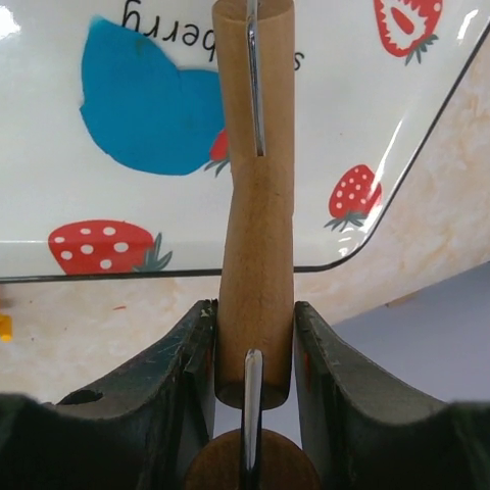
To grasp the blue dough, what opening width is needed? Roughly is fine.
Maybe 82 mm.
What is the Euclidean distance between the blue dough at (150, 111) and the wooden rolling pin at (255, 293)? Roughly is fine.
Estimated: 160 mm.
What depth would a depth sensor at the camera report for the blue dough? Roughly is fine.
I'd estimate 249 mm.
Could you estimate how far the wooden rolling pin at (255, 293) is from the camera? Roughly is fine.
Approximately 132 mm.
